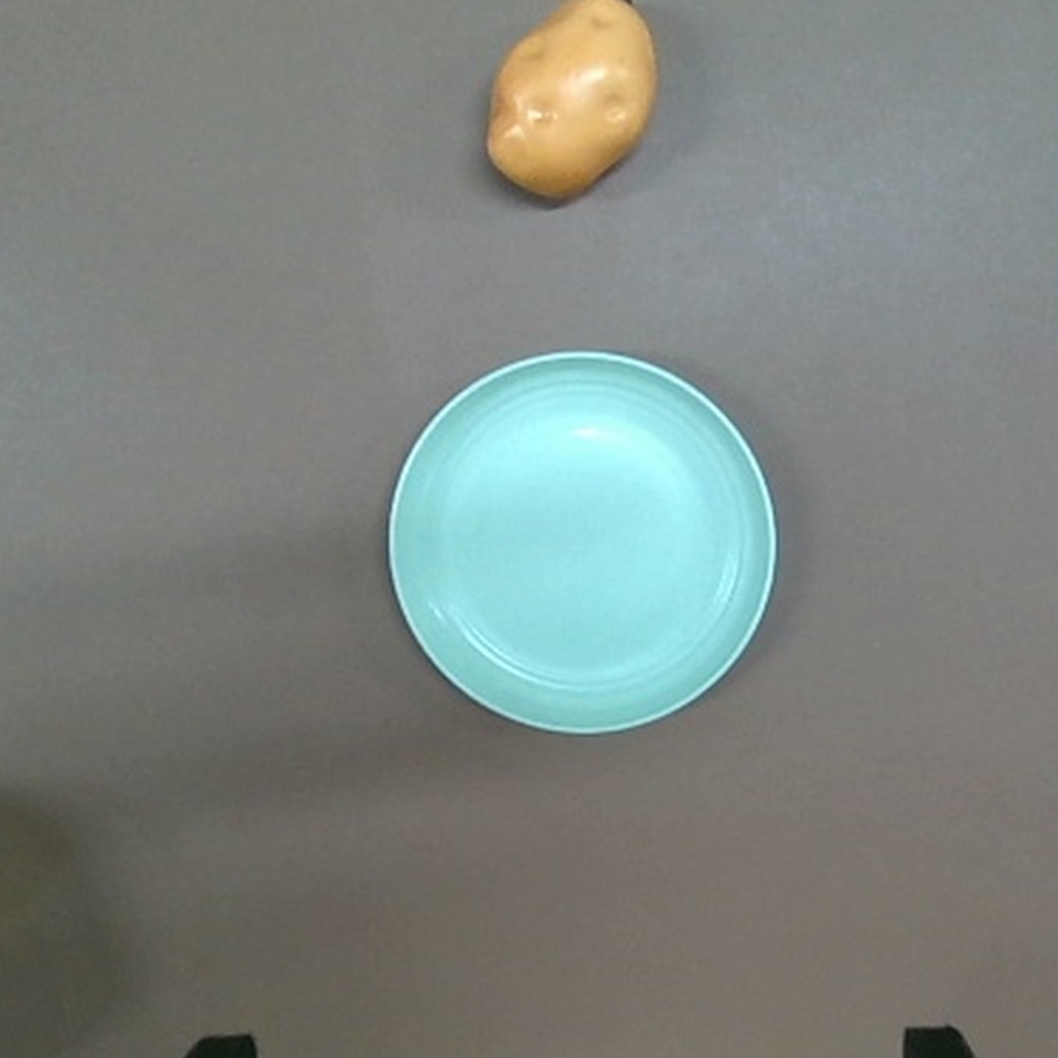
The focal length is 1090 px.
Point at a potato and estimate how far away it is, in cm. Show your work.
Location: (576, 86)
Endpoints: (495, 166), (648, 32)
Size in pixels = √((648 - 495)² + (166 - 32)²) = 203 px
Actual size ≈ 9.1 cm
Distance from the camera = focal length · actual size / size in pixels = 1090 · 9.1 / 203 = 48.9 cm
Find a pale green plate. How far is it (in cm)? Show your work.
Location: (582, 514)
Endpoints: (390, 543), (774, 543)
Size in pixels = 774 - 390 = 384 px
Actual size ≈ 19.7 cm
Distance from the camera = focal length · actual size / size in pixels = 1090 · 19.7 / 384 = 55.9 cm
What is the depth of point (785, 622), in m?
0.598
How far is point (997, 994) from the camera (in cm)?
66.1
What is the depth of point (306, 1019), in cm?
65.0
